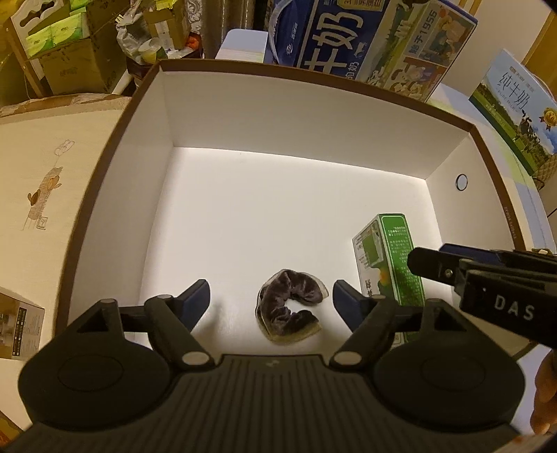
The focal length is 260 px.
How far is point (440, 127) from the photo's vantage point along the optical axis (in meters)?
0.219

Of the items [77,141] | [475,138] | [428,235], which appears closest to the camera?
[475,138]

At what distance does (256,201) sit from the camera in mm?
249

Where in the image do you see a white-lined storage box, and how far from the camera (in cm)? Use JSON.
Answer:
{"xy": [146, 195], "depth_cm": 19.6}

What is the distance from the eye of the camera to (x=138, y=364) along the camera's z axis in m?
0.053

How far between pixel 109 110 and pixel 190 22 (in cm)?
86.2

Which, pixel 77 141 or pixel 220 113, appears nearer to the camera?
pixel 220 113

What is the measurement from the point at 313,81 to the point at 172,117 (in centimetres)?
13.5

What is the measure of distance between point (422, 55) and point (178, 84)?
0.298 m

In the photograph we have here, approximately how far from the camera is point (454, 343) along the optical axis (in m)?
0.056

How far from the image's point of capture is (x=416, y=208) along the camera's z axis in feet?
0.921

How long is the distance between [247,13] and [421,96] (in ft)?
3.586

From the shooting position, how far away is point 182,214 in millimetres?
230

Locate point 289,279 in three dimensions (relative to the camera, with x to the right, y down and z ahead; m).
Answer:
(0.011, 0.042, 0.190)

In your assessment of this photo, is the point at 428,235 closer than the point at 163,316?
No

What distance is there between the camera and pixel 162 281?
20.2 cm

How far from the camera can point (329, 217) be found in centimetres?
25.5

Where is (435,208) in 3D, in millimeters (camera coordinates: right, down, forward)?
(204, -17, 283)

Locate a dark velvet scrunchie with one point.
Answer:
(289,307)
